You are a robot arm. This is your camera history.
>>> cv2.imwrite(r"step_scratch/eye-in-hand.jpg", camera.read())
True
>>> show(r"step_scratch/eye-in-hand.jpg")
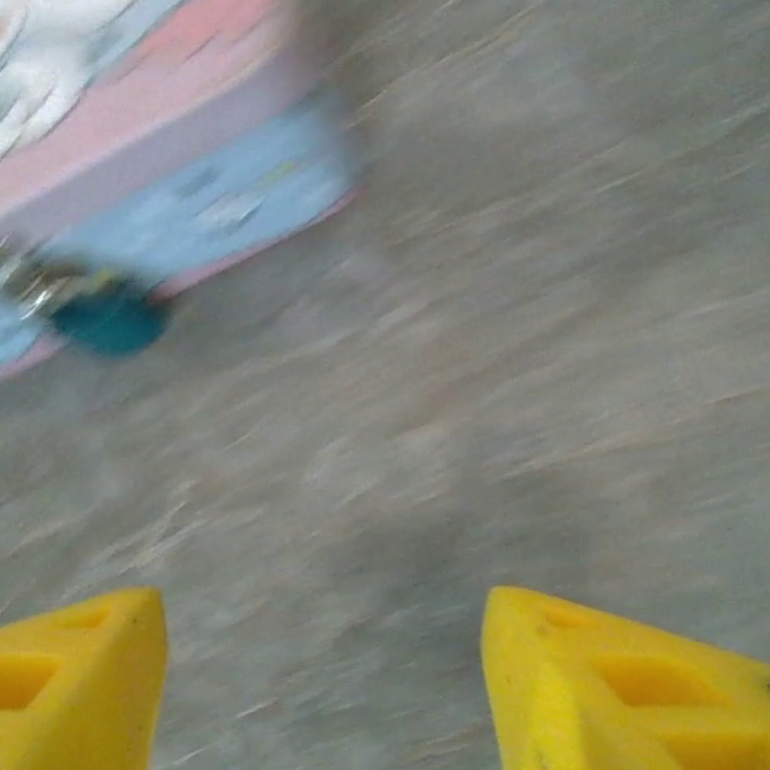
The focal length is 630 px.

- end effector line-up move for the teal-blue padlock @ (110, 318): Left by 6.1 centimeters, then up by 1.1 centimeters
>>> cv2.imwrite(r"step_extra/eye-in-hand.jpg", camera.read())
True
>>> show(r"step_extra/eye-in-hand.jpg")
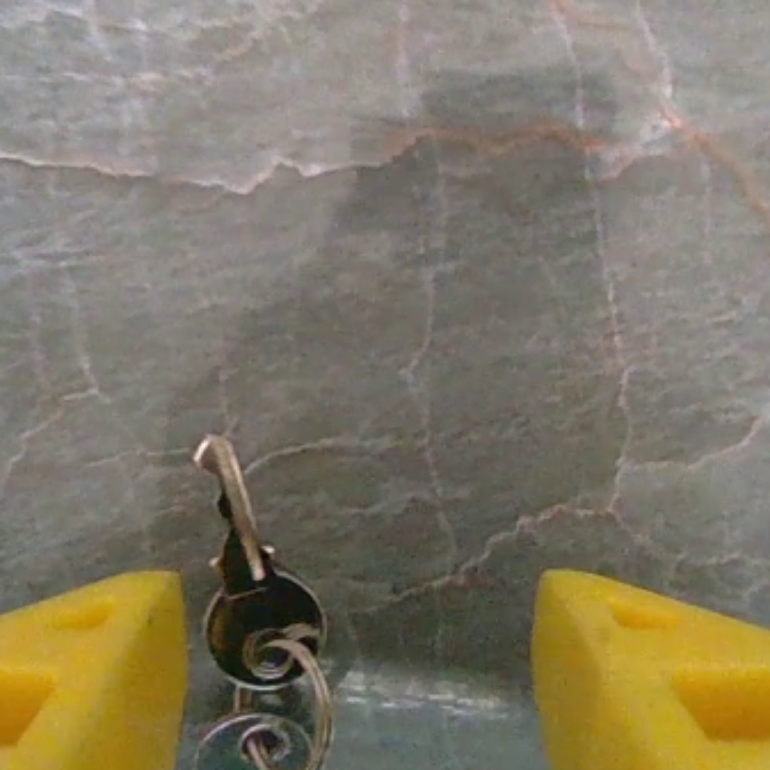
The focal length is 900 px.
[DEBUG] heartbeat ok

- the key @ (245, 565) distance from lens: 10.6 centimeters
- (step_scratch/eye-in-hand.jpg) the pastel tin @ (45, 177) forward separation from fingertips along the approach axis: 6.0 centimeters
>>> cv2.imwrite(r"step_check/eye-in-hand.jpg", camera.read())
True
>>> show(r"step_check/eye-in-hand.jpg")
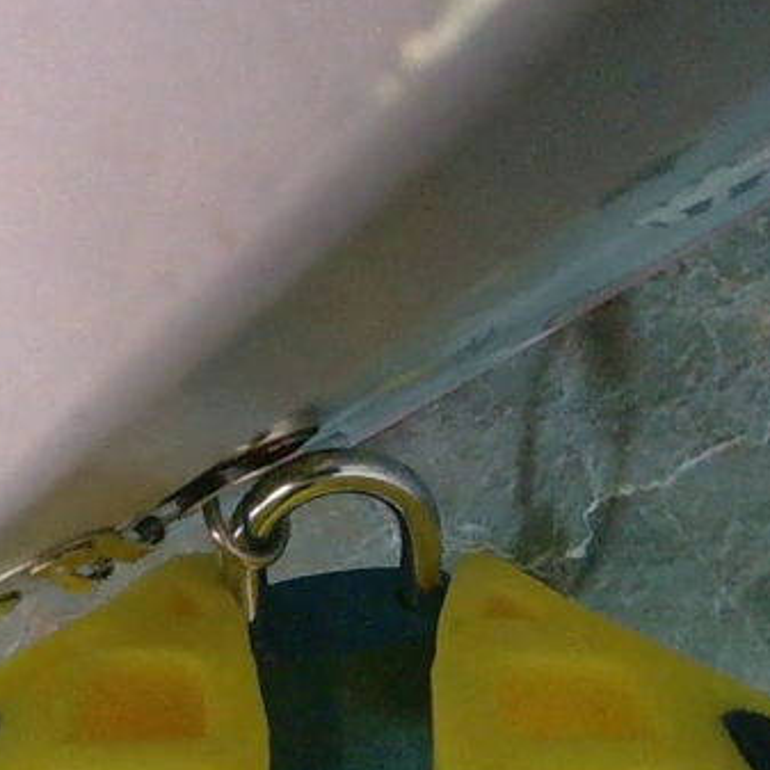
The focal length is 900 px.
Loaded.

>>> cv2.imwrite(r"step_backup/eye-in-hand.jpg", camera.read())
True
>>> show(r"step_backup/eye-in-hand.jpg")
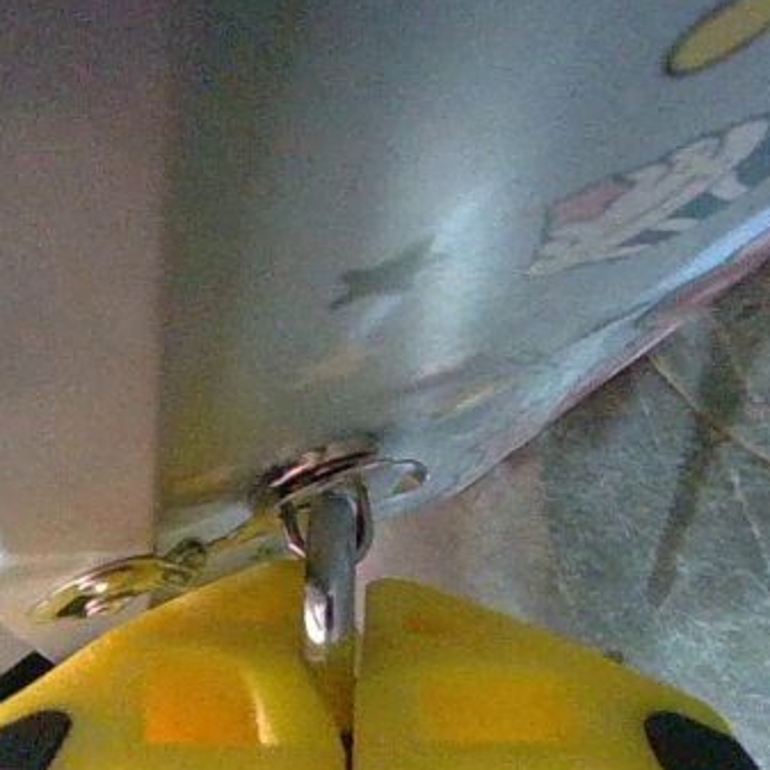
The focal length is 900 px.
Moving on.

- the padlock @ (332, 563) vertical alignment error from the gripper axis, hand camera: Up by 1.3 centimeters
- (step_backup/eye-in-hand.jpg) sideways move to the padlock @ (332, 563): Left by 0.3 centimeters
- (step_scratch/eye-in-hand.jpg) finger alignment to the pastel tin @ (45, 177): Left by 5.6 centimeters, then up by 5.4 centimeters
